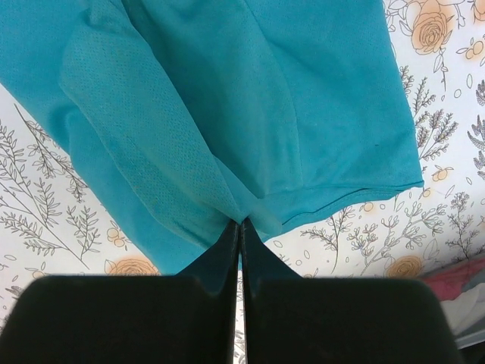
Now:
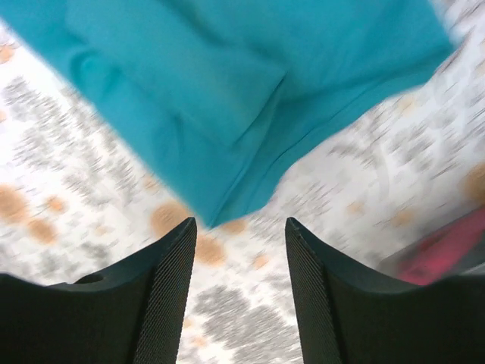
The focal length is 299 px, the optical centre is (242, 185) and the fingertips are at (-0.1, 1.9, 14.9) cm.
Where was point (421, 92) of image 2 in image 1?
[381, 202]
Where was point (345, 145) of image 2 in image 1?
[317, 230]
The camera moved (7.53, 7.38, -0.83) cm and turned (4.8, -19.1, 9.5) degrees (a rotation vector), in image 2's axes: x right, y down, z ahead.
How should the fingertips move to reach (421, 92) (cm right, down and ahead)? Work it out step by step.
Same point in image 1: (381, 202)
Lens distortion: small
With the camera's turn undone = (381, 202) rotated by (-4.8, 19.1, -9.5) degrees = (536, 196)
Disparity in x = 536 − 421 = 115 px
Pixels from centre = 536 − 242 = 294 px
Depth = (focal length × move right − pixels from centre × move ahead) ÷ disparity = (299 × 7.53 − 294 × (-0.83)) ÷ 115 = (2251.47 − (-244.02)) ÷ 115 = 2495.49 ÷ 115 = 21.7 cm
Right of the camera ≈ 13.2 cm
Down from the camera ≈ -6.8 cm
From the fingertips = (right, down, depth) − fingertips = (13.2, -6.8, 21.7) − (-0.1, 1.9, 14.9) = (13.3, -8.7, 6.8) cm
Would closing now pinch that exact spot? no
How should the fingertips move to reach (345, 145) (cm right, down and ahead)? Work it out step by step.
Same point in image 1: (317, 230)
Lens distortion: small
With the camera's turn undone = (317, 230) rotated by (-4.8, 19.1, -9.5) degrees = (450, 241)
Disparity in x = 450 − 345 = 105 px
Pixels from centre = 450 − 242 = 208 px
Depth = (focal length × move right − pixels from centre × move ahead) ÷ disparity = (299 × 7.53 − 208 × (-0.83)) ÷ 105 = (2251.47 − (-172.64)) ÷ 105 = 2424.11 ÷ 105 = 23.1 cm
Right of the camera = (x − centre x) × depth ÷ focal length = (345 − 242) × 23.1 ÷ 299 = 8.0 cm
Down from the camera = (y − centre y) × depth ÷ focal length = (145 − 185) × 23.1 ÷ 299 = -3.1 cm
From the fingertips = (right, down, depth) − fingertips = (8.0, -3.1, 23.1) − (-0.1, 1.9, 14.9) = (8.1, -5.0, 8.2) cm
Would closing now pinch that exact spot? no
